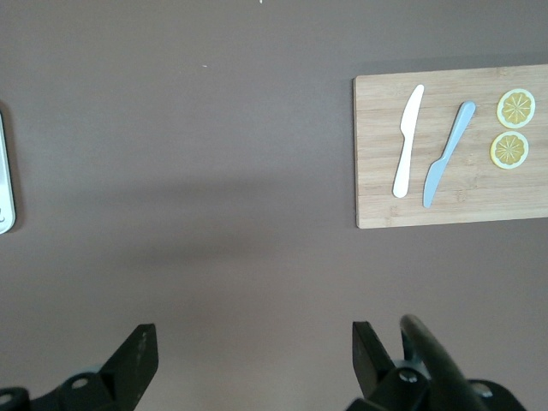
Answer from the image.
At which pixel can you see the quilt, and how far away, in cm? not in view
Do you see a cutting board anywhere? yes
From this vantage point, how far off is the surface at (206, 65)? approximately 50.6 cm
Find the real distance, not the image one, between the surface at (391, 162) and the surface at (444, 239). approximately 16.4 cm
